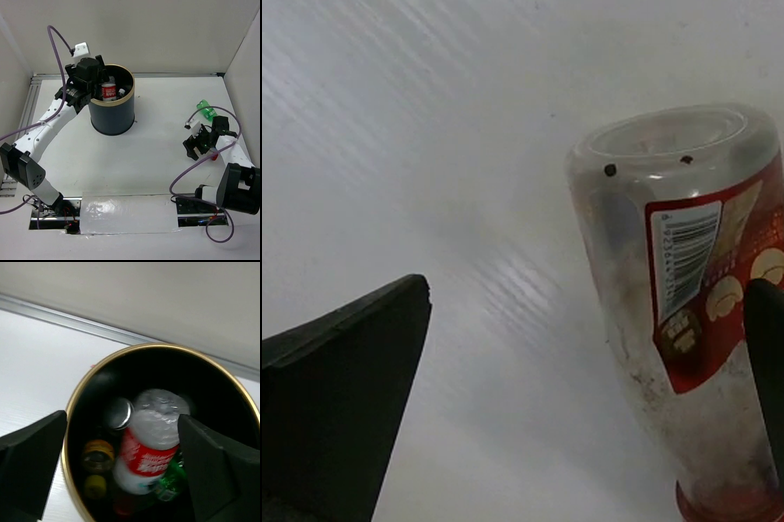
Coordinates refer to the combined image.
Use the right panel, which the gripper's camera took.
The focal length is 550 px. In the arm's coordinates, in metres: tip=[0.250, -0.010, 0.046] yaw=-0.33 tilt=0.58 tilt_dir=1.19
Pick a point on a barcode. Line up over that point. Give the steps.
Barcode: at (685, 256)
Going straight down, the gripper lands at: (584, 244)
Error right in the picture ≈ 0.024 m
Error up in the picture ≈ 0.016 m, after correcting for the viewing angle (in raw pixels, the point is below the landing spot)
Picture right, in the arm's axes = (cos(yaw), sin(yaw)) = (cos(-0.33), sin(-0.33)) = (0.946, -0.324)
Picture up, in the arm's axes = (-sin(yaw), cos(yaw)) = (0.324, 0.946)
Move = error right × picture right + error up × picture up = 0.024 × (0.946, -0.324) + 0.016 × (0.324, 0.946) = (0.028, 0.007) m
New position = tip + move = (0.250, -0.010) + (0.028, 0.007) = (0.278, -0.003) m
Distance to move = √(0.028² + 0.007²) = 0.029 m
Lined up before the move (within 0.02 m)? 0.029 ≥ 0.02, so no
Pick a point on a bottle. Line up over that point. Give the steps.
Bottle: at (693, 349)
Going straight down, the gripper lands at: (584, 244)
Error right in the picture ≈ 0.028 m
Error up in the picture ≈ -0.011 m
Picture right, in the arm's axes = (cos(yaw), sin(yaw)) = (cos(-0.33), sin(-0.33)) = (0.946, -0.324)
Picture up, in the arm's axes = (-sin(yaw), cos(yaw)) = (0.324, 0.946)
Move = error right × picture right + error up × picture up = 0.028 × (0.946, -0.324) + (-0.011) × (0.324, 0.946) = (0.023, -0.019) m
New position = tip + move = (0.250, -0.010) + (0.023, -0.019) = (0.273, -0.029) m
Distance to move = √(0.023² + (-0.019)²) = 0.030 m
Lined up before the move (within 0.02 m)? 0.030 ≥ 0.02, so no
